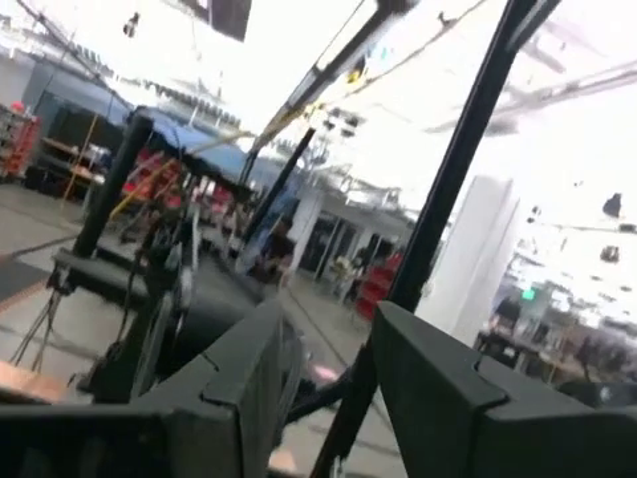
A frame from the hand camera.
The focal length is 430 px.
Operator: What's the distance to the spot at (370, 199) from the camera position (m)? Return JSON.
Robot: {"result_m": 5.299}
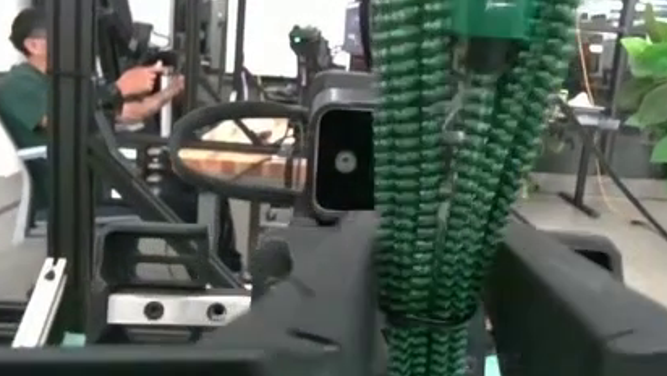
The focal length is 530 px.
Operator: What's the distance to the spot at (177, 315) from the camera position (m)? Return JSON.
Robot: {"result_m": 0.189}
